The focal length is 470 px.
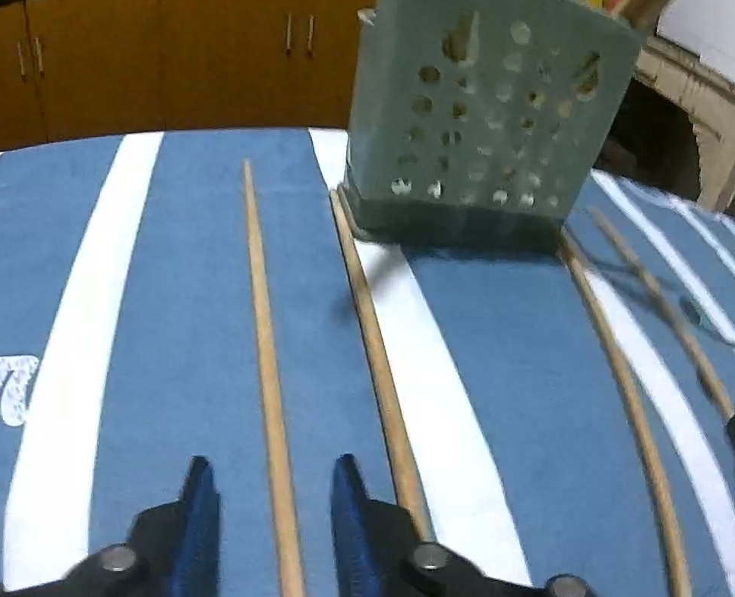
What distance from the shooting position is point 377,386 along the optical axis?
16.5 centimetres

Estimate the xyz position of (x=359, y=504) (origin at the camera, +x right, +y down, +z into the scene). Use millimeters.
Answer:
(-1, 45, 95)

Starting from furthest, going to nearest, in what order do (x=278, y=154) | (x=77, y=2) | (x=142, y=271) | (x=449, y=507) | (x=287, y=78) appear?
1. (x=287, y=78)
2. (x=77, y=2)
3. (x=278, y=154)
4. (x=142, y=271)
5. (x=449, y=507)

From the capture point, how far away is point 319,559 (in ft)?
0.380

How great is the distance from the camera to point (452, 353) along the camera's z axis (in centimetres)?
18.7

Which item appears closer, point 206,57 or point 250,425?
point 250,425

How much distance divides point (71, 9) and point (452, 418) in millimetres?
1365

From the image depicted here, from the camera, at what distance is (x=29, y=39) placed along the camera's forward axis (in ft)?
2.935

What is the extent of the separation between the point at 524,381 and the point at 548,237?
113 mm

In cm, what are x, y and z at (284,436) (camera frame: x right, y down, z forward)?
(-2.6, 4.4, 14.3)

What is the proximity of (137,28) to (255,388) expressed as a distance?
1279 mm

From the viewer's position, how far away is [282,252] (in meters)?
0.216

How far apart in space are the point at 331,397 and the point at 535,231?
16.3 centimetres

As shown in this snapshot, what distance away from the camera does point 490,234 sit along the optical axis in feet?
0.817

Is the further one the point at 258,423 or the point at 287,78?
the point at 287,78

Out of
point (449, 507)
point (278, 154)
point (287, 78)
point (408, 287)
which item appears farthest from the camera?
point (287, 78)

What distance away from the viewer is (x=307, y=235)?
0.229 meters

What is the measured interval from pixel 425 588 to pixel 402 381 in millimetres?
102

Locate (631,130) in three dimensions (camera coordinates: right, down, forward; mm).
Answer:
(1009, -642, 1465)

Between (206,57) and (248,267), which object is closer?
(248,267)

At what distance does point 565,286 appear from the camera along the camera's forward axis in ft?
0.802

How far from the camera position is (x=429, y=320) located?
20.0 cm

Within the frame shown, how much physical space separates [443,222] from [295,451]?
0.145 meters
